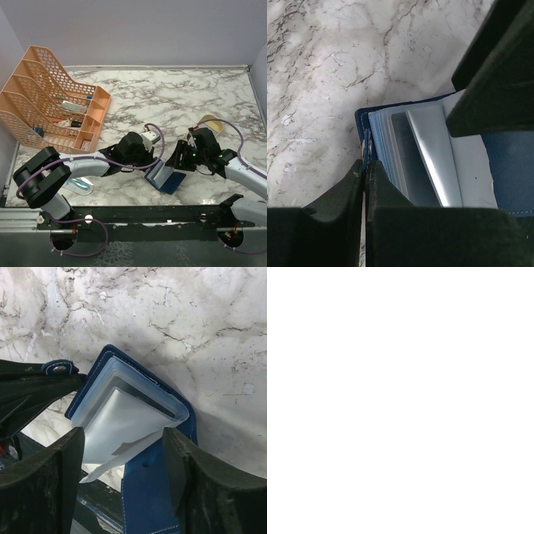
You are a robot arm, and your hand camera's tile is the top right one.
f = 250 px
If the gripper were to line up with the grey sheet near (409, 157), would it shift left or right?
Right!
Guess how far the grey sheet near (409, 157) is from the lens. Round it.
Roughly 16 centimeters from the viewpoint.
